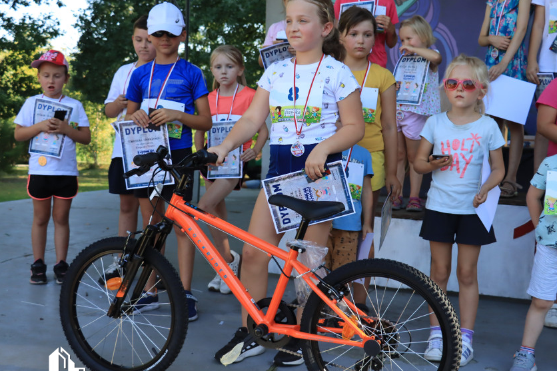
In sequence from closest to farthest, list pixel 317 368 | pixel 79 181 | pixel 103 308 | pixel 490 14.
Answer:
1. pixel 317 368
2. pixel 103 308
3. pixel 490 14
4. pixel 79 181

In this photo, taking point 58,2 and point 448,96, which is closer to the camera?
point 448,96

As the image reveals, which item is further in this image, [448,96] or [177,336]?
[448,96]

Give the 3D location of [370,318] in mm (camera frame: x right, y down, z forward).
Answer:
(388, 565, 2473)

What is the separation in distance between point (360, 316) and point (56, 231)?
2.90 metres

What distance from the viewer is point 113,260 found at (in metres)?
2.83

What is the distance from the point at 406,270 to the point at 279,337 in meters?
0.67

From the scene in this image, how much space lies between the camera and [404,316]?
3.05 meters

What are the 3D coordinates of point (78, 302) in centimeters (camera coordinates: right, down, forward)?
(-101, 59, 300)

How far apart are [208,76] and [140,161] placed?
16957mm

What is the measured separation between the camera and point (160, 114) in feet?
11.2

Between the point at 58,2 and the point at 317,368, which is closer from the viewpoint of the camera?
the point at 317,368

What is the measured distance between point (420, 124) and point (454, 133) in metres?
1.57

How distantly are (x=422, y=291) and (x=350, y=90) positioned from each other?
967mm

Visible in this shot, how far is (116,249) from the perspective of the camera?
2765 millimetres

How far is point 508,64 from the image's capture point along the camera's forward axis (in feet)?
14.6

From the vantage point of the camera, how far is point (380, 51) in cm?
446

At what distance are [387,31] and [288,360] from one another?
2544 mm

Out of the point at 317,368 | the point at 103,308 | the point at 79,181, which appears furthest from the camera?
the point at 79,181

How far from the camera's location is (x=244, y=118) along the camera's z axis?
2.87 m

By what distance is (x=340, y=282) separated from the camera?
244 centimetres

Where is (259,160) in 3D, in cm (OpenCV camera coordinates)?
(-54, -70, 1664)

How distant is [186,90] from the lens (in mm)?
3701
